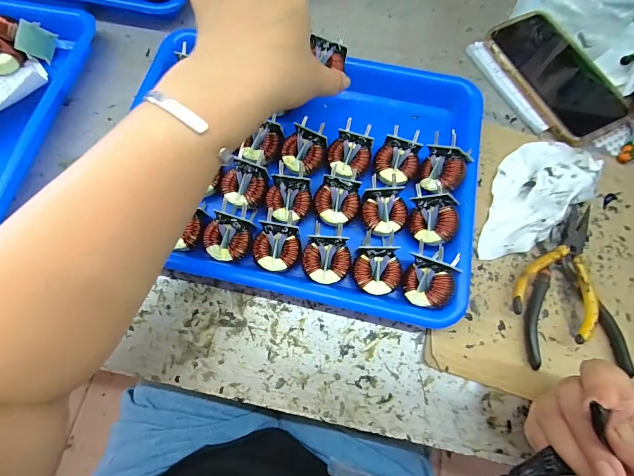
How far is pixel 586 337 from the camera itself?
10.28 inches

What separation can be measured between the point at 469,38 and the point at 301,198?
11.53 inches

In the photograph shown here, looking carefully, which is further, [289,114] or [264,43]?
[289,114]

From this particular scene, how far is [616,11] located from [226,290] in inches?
20.63

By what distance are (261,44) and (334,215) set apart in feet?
0.49

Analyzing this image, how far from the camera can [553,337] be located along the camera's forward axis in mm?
278

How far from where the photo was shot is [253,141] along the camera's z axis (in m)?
0.31

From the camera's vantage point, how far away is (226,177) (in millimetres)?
299

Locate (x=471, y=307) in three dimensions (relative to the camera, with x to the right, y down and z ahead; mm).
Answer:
(135, 61, 287)

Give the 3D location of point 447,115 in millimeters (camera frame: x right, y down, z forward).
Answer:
(132, -124, 332)

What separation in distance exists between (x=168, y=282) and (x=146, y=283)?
8.8cm

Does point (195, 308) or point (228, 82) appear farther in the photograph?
point (195, 308)

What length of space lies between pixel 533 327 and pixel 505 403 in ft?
0.22

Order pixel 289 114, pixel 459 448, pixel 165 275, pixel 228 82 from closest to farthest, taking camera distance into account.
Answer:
pixel 228 82, pixel 459 448, pixel 165 275, pixel 289 114

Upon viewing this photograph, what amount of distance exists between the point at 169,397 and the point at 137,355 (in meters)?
0.11

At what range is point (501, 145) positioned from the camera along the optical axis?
13.24 inches

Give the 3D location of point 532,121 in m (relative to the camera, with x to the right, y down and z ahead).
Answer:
(0.229, -0.124, 0.348)

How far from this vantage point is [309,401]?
263 mm

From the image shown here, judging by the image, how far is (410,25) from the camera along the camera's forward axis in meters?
0.40

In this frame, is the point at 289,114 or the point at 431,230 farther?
the point at 289,114

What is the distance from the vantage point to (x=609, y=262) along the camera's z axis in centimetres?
30.0

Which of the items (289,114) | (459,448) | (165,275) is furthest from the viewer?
(289,114)

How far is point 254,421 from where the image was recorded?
362 mm
